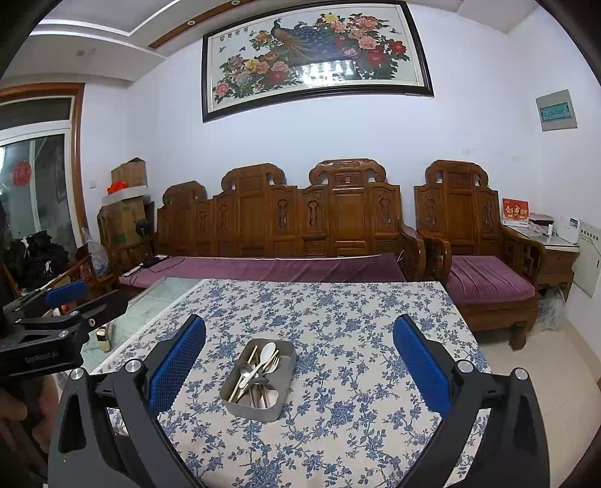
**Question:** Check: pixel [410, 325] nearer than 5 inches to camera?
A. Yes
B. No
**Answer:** A

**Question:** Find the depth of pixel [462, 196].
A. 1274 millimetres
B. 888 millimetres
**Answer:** A

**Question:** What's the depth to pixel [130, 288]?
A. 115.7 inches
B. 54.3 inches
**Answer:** B

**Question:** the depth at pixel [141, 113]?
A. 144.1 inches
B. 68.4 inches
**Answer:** B

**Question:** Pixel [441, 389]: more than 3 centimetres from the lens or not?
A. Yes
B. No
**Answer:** A

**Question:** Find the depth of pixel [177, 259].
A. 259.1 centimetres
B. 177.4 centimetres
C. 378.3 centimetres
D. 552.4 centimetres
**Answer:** B

